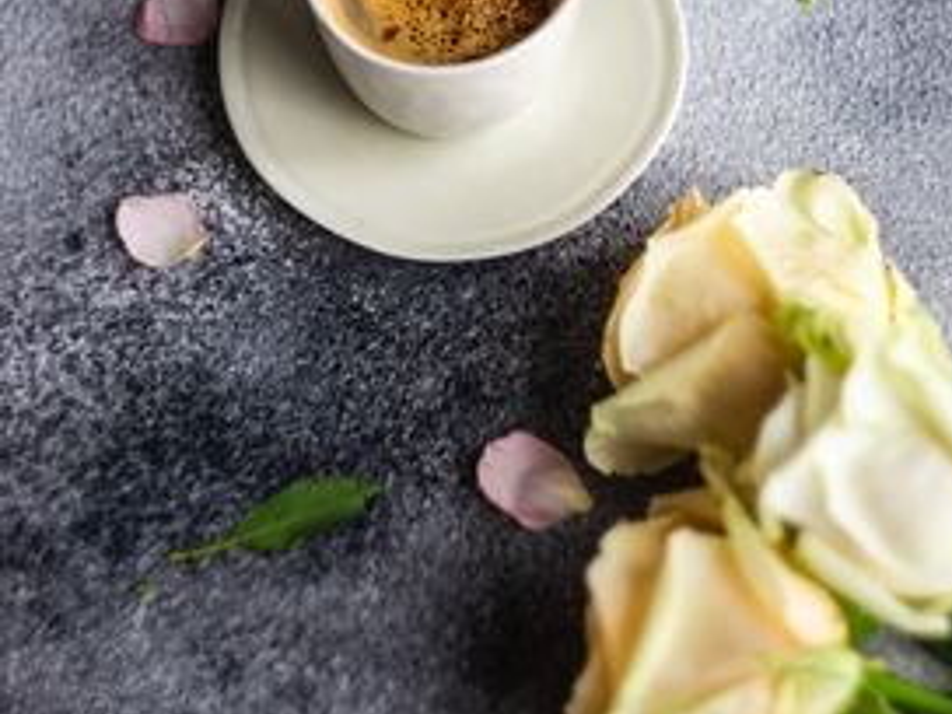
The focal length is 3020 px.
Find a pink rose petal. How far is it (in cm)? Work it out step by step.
Pixel: (530, 481)
Edges: (481, 456), (582, 512)
Size in the image = sqrt((582 - 481)**2 + (512 - 456)**2) = 115 px
True size ~ 3.0 cm
Distance = focal length * true size / size in the image = 3020 * 3.0 / 115 = 78.8 cm
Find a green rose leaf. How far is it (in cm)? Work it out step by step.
Pixel: (292, 516)
Edges: (173, 561), (379, 484)
Size in the image = sqrt((379 - 173)**2 + (561 - 484)**2) = 220 px
True size ~ 5.7 cm
Distance = focal length * true size / size in the image = 3020 * 5.7 / 220 = 78.2 cm
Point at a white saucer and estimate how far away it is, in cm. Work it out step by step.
Pixel: (477, 166)
Edges: (232, 127), (680, 92)
Size in the image = sqrt((680 - 232)**2 + (127 - 92)**2) = 449 px
True size ~ 12.2 cm
Distance = focal length * true size / size in the image = 3020 * 12.2 / 449 = 82.1 cm
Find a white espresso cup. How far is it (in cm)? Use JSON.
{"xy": [484, 75], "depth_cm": 78.2}
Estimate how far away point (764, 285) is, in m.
0.736
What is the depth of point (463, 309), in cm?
81.7
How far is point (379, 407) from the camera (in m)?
0.803
